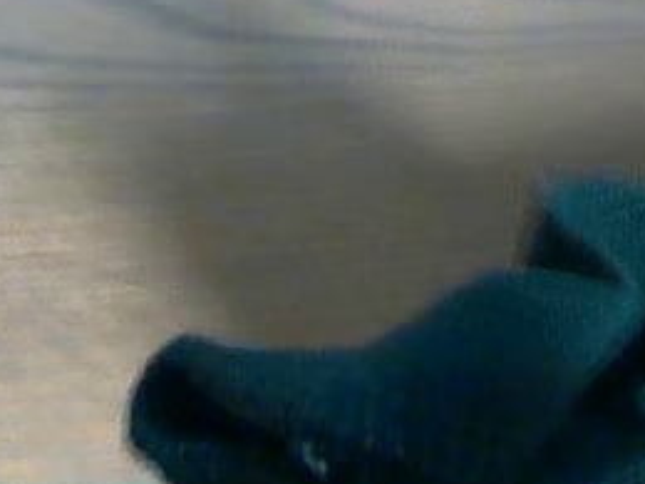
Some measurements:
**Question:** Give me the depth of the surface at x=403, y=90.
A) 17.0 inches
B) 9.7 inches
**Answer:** A) 17.0 inches

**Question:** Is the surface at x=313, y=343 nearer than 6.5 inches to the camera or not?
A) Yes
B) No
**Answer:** B) No

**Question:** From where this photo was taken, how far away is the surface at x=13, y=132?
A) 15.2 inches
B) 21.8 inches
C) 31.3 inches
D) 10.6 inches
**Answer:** A) 15.2 inches

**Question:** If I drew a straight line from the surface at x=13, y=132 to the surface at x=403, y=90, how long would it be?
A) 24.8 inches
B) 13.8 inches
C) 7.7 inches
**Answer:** C) 7.7 inches

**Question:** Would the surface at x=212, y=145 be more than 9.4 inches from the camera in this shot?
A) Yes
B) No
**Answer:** A) Yes

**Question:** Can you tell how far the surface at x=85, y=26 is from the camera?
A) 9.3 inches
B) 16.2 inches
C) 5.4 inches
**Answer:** B) 16.2 inches

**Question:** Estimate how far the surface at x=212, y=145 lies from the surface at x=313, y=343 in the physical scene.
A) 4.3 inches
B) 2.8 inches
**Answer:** A) 4.3 inches

